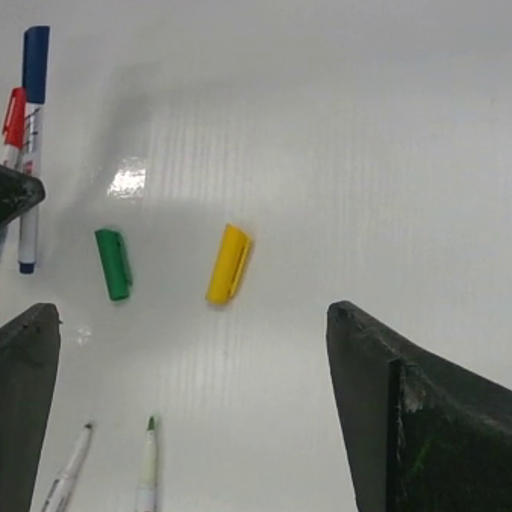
Prompt: If the aim is to nudge the yellow cap located at column 235, row 244 so it ends up nearer the green cap located at column 111, row 243, should the gripper contact the yellow cap located at column 235, row 244 on its right or left side from the camera's perspective?
Response: Right.

Prompt: To get the green cap located at column 111, row 243 out of the picture by the shortest sideways route, do I slide it right or left?
Response: Left.

